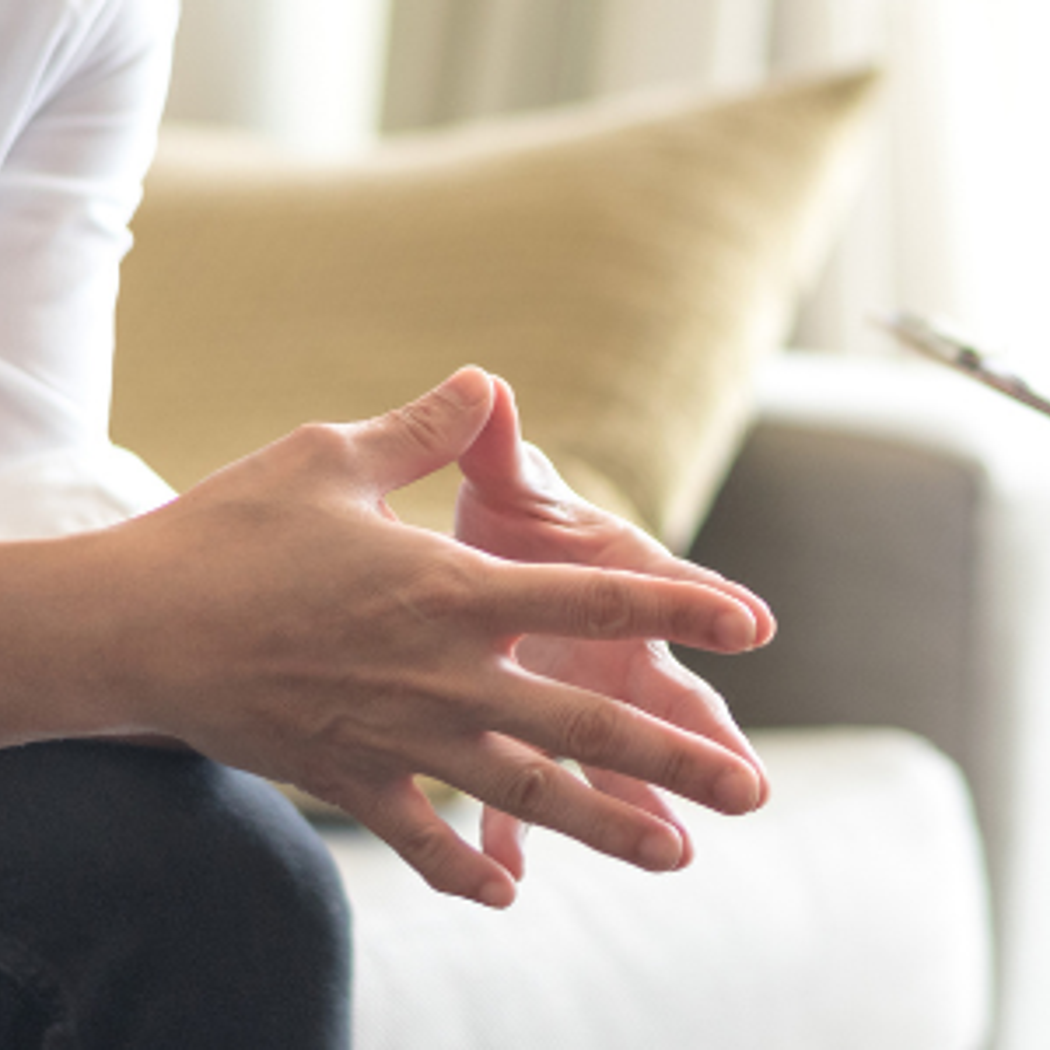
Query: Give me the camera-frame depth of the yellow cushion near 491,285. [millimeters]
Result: about 1343 mm
